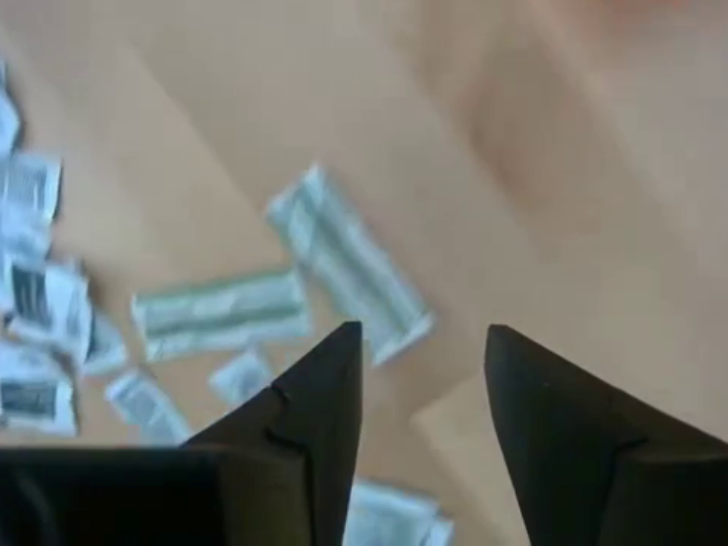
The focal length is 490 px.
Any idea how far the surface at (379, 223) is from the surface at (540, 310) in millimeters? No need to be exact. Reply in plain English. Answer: The straight-line distance between the surface at (379, 223) and the surface at (540, 310) is 77 mm.
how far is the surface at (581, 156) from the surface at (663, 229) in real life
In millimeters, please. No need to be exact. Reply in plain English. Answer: As the crow flies, the surface at (663, 229) to the surface at (581, 156) is 43 mm.
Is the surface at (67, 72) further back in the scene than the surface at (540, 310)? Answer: yes
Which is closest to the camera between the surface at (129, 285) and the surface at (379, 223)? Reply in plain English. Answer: Looking at the surface at (129, 285) and the surface at (379, 223), what sits nearer the lens is the surface at (379, 223).
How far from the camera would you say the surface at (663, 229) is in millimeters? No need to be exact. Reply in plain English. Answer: The camera depth at the surface at (663, 229) is 186 mm.
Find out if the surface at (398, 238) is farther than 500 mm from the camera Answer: no
